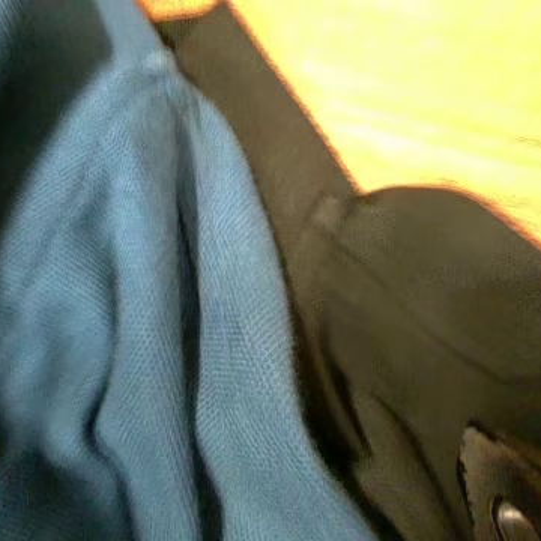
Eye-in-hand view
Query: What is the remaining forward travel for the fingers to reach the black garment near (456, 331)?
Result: 2.9 cm
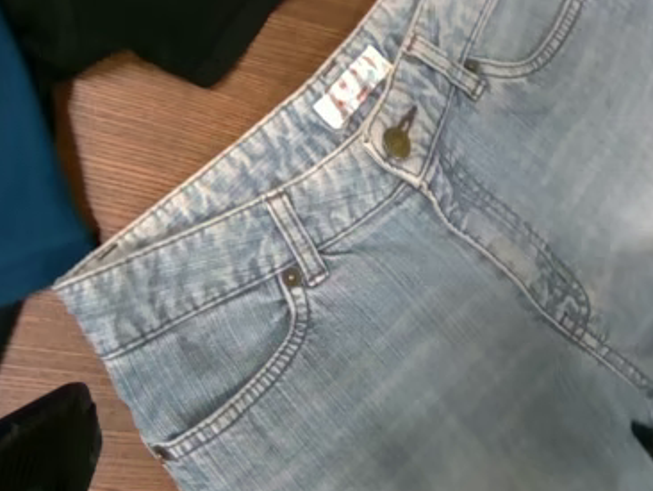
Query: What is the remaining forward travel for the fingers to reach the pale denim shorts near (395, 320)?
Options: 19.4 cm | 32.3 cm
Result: 19.4 cm
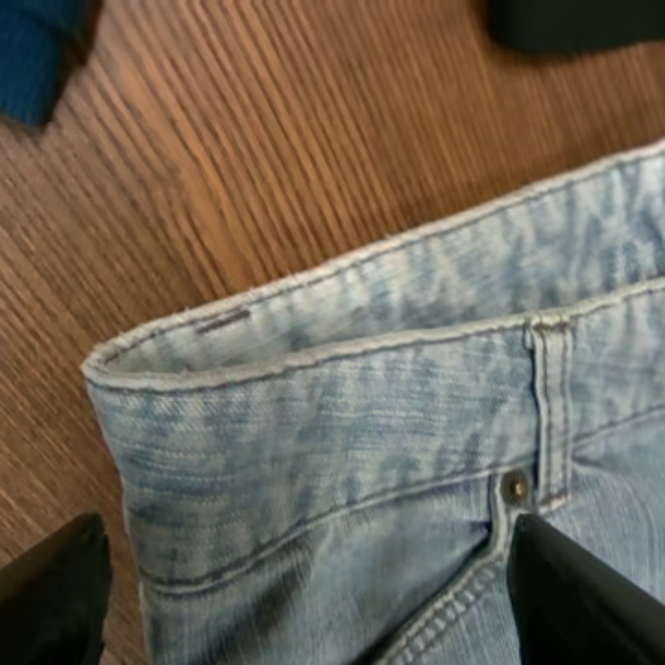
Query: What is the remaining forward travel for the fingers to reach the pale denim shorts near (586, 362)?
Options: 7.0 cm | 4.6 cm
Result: 7.0 cm
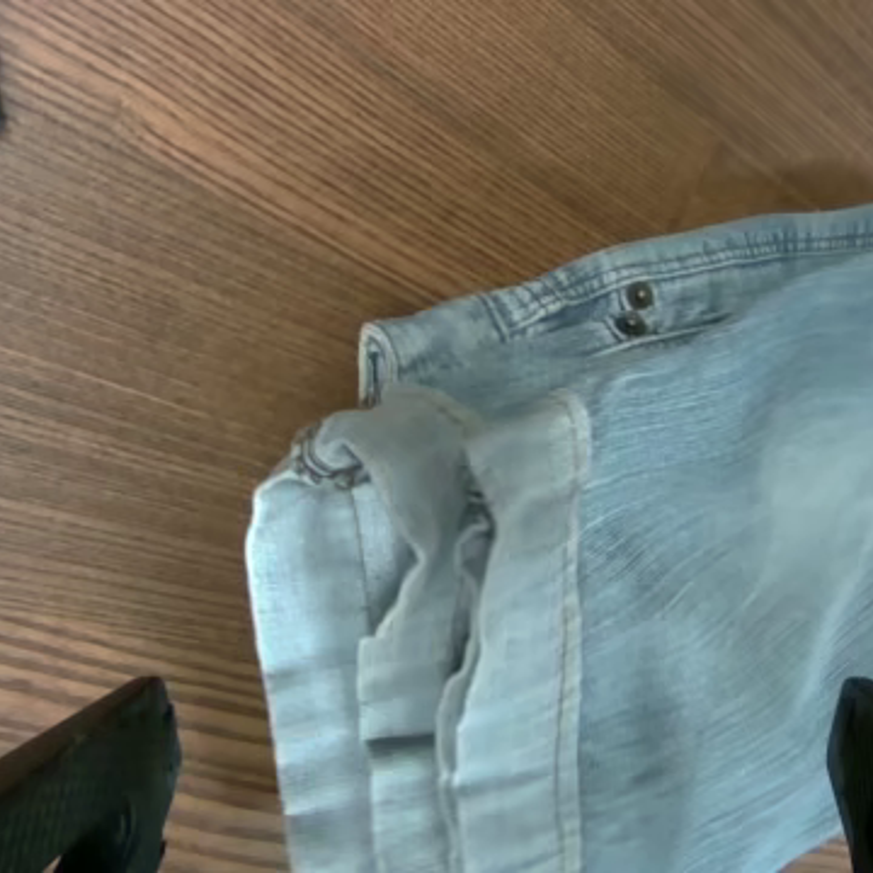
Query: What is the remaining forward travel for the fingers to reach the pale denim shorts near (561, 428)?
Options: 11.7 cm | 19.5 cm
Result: 11.7 cm
